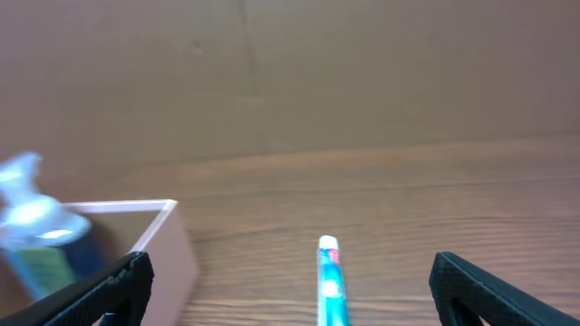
> Which direction, left or right, would you tug the box near column 138, row 225 to get it nearer the middle of the image?
right
> Stitching this image onto the right end of a panorama, would the box near column 138, row 225 sit nearer the stitch line than the far edge?
yes
